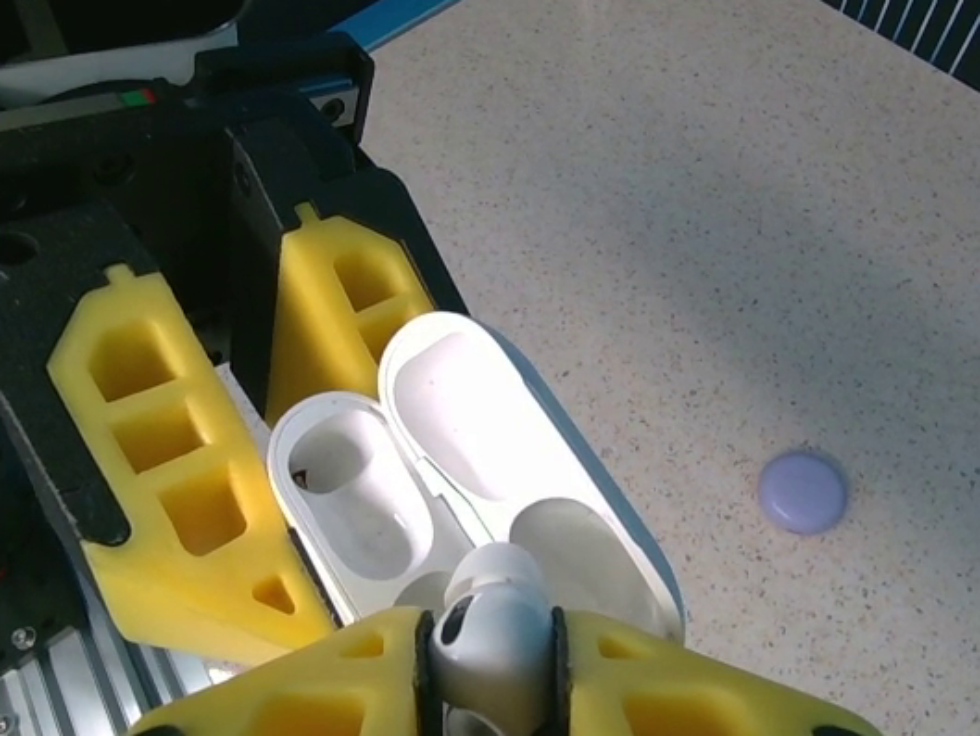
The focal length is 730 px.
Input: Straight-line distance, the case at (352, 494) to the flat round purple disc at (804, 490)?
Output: ~37.8 centimetres.
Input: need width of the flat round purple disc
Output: ~4.9 centimetres.
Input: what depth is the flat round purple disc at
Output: ~42.2 centimetres.
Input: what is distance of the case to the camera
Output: ~11.0 centimetres.
